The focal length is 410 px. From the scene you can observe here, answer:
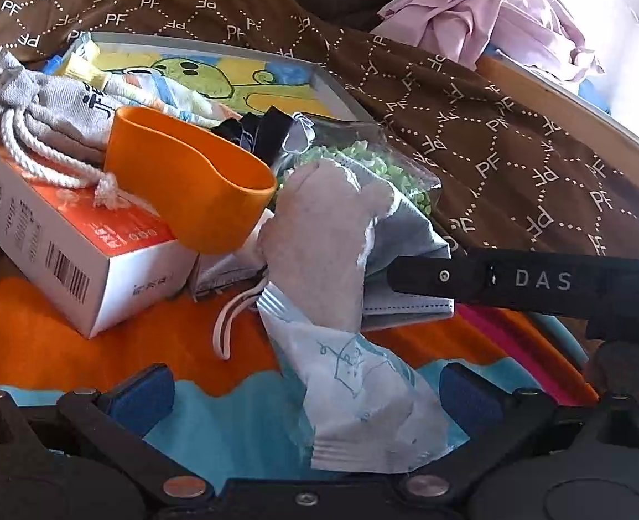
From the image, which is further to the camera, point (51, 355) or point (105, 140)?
point (105, 140)

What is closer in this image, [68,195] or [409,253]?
[68,195]

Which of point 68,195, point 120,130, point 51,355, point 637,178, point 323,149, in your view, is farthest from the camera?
point 637,178

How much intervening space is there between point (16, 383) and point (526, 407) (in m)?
0.162

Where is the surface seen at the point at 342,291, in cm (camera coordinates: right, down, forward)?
(1.2, 1.6, 20.5)

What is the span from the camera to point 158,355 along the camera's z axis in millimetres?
173

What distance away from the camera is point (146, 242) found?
175mm

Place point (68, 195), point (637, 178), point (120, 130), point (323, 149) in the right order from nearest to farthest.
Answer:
point (68, 195) < point (120, 130) < point (323, 149) < point (637, 178)

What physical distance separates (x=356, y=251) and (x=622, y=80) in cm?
321.9

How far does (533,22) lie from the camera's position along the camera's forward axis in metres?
0.578

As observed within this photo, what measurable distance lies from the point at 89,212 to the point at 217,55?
1.531ft

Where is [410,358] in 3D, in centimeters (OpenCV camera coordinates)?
(5.2, 5.6, 22.8)

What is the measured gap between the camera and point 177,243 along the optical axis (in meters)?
0.196

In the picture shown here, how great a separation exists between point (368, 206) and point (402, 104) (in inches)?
16.42

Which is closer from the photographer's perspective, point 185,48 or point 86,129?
point 86,129

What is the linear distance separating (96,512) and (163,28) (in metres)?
0.652

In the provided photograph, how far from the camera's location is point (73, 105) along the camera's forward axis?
19.3 centimetres

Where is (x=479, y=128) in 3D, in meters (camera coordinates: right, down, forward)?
(0.207, -0.169, 0.488)

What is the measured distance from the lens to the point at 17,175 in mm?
158

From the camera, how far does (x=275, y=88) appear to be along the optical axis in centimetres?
54.1

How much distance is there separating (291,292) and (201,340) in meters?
0.053

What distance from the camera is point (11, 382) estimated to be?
4.54 inches

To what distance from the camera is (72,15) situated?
44.9 centimetres
